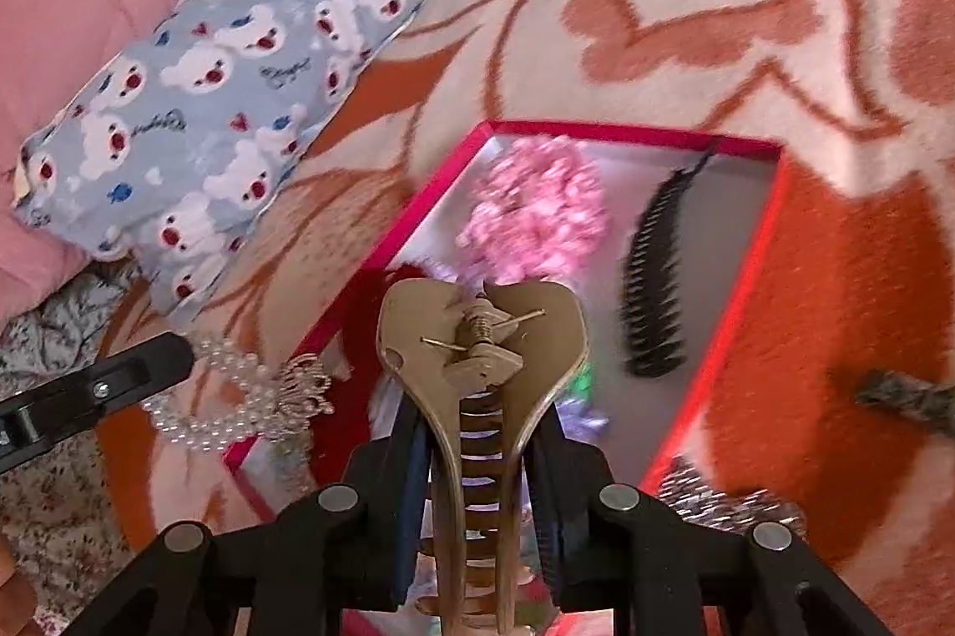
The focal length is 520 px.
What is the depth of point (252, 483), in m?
0.262
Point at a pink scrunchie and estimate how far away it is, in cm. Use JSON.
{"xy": [538, 216], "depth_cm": 26.2}
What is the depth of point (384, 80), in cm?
55.6
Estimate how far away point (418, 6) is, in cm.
60.3
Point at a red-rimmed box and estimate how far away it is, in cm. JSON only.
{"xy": [728, 216], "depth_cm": 23.7}
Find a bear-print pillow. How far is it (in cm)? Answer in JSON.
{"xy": [162, 163], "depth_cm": 43.8}
